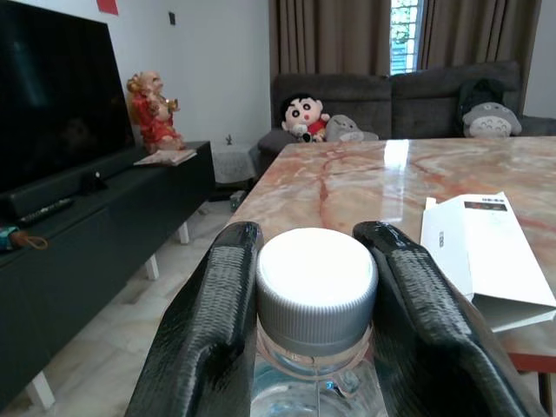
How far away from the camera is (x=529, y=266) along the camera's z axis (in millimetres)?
332

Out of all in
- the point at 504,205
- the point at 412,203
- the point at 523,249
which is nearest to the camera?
the point at 523,249

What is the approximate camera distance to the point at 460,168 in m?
0.762

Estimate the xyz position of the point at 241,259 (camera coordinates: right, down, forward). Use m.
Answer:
(-0.008, 0.012, 0.074)

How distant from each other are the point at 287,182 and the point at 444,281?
26.98 inches

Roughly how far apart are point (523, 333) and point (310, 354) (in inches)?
12.37

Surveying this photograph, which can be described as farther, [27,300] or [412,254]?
[27,300]

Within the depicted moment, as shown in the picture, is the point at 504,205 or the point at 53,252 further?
the point at 53,252

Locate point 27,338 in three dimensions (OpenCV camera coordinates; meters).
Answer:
(-0.650, 0.348, 0.896)

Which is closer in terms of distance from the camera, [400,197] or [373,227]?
[373,227]

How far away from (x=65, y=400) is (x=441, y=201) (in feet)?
4.132

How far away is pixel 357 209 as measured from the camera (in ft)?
1.892

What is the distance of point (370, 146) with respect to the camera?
1018 mm

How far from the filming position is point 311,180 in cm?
74.9

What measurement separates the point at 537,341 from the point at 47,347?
1.116m

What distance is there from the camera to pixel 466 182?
671 millimetres

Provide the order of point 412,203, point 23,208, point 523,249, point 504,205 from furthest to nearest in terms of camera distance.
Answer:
point 23,208 → point 412,203 → point 504,205 → point 523,249

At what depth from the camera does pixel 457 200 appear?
0.507 m

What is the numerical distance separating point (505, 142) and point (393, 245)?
1077 mm

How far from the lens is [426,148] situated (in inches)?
37.12

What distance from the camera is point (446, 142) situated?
1008 mm

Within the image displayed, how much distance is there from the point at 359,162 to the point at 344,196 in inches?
9.72

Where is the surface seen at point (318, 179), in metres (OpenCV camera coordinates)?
(0.082, -0.052, 0.752)
